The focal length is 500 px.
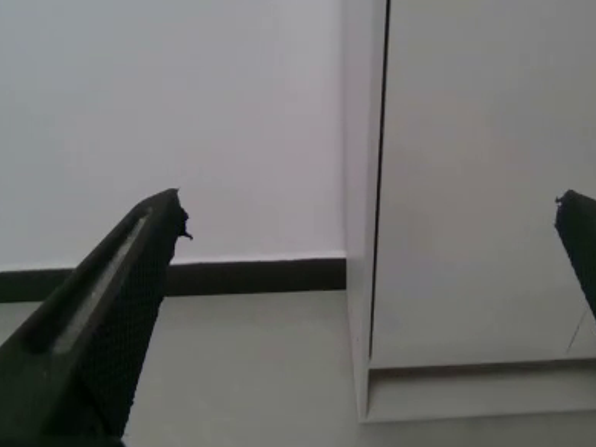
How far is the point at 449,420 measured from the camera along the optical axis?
0.54 meters

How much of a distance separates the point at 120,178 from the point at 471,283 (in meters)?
0.40

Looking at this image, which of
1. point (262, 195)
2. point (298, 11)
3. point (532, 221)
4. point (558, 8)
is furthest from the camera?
point (262, 195)

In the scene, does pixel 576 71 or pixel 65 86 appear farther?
pixel 65 86

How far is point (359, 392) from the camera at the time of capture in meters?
0.52

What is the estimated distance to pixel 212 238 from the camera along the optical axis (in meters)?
0.63

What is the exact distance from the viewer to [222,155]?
567mm

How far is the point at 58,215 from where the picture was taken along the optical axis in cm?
61.1

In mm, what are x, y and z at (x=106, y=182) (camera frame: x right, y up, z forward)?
(-219, 47, 586)

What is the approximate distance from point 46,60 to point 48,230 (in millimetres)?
212

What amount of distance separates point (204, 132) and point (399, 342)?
0.992 feet

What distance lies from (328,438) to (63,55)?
0.48m

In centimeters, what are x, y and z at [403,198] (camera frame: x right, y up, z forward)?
(7.5, 1.8, 35.1)

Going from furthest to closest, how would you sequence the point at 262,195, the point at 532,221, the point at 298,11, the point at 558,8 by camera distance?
the point at 262,195 > the point at 298,11 > the point at 532,221 > the point at 558,8

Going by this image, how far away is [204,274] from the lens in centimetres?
65.1

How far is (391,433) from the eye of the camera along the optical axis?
0.53 m

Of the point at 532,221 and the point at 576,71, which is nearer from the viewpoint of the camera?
the point at 576,71

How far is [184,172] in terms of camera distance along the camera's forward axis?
1.897 ft

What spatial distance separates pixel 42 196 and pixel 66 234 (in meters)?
0.06

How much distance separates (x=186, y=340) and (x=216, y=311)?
54mm

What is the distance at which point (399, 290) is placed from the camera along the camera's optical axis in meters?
0.41

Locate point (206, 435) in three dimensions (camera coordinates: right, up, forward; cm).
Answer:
(-10.0, -23.1, 54.5)

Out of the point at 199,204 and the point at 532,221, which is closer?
the point at 532,221
